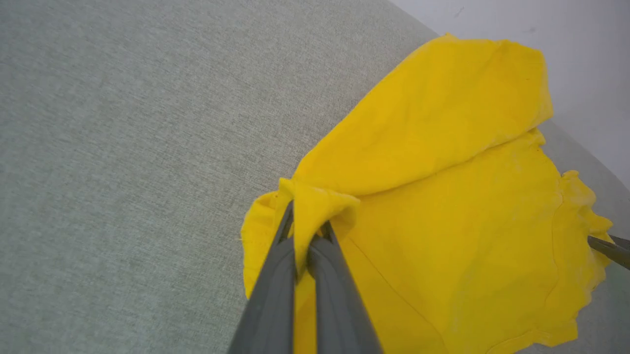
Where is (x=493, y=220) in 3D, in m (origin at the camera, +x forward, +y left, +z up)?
(0.205, -0.156, -0.042)

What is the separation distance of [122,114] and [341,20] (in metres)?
0.212

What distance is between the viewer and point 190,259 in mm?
135

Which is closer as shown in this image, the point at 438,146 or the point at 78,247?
the point at 78,247

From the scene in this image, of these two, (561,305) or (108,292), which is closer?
(108,292)

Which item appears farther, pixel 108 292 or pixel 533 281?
pixel 533 281

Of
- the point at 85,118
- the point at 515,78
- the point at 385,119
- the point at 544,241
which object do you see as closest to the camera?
the point at 85,118

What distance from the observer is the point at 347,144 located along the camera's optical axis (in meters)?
0.171

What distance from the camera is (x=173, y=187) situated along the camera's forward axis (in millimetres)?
140

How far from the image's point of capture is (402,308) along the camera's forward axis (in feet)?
0.515

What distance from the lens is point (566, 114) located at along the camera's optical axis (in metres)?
0.513

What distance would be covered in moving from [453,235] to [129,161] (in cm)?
22.4

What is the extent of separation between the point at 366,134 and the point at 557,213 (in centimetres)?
23.4

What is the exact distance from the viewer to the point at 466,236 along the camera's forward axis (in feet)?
0.618

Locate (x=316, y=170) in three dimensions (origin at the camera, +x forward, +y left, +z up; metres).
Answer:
(0.158, -0.003, 0.001)

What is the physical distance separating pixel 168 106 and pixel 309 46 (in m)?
0.125

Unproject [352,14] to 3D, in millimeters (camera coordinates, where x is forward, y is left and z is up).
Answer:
(257, -43, 169)

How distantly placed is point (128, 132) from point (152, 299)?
9.5 centimetres

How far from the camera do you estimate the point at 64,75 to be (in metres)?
0.140

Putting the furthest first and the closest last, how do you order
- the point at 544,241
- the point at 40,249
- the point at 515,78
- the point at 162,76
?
1. the point at 515,78
2. the point at 544,241
3. the point at 162,76
4. the point at 40,249

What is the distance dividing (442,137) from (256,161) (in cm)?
15.3

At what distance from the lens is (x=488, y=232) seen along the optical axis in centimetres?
19.8

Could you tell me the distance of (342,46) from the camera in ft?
0.738
